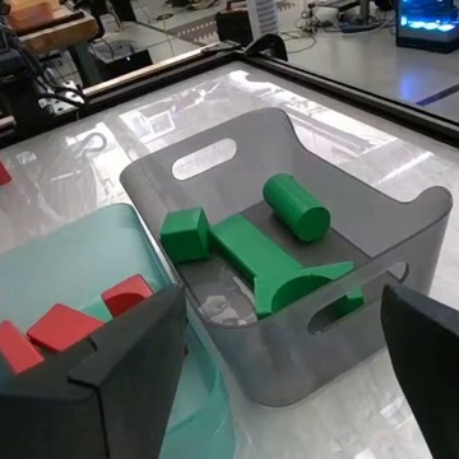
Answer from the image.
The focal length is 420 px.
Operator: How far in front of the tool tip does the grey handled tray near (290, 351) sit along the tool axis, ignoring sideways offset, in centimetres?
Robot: 6.3 centimetres forward.
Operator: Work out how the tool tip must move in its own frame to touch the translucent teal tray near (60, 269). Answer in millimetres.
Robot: It's 145 millimetres to the left, 75 millimetres down and 168 millimetres forward in the gripper's frame.
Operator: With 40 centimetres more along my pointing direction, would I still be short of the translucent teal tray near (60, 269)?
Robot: no
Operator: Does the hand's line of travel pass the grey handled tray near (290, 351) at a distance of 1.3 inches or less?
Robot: no
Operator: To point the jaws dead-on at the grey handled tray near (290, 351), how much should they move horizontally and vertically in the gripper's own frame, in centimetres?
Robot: To line the gripper up with the grey handled tray near (290, 351) in its own frame, it should move 0.8 centimetres to the right and 6.4 centimetres down.
